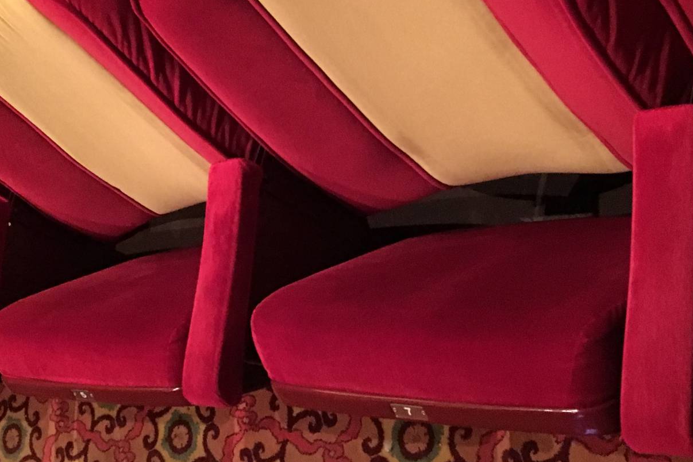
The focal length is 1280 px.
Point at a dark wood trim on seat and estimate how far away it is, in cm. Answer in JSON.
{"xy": [461, 412], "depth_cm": 158.3}
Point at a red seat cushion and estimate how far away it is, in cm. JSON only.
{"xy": [461, 318], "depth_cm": 157.9}
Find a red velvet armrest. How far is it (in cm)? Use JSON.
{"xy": [669, 284], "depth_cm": 142.1}
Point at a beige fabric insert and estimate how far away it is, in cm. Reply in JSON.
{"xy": [395, 25], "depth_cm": 153.5}
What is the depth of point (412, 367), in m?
1.603
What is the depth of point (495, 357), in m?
1.520
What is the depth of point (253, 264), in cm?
191.3
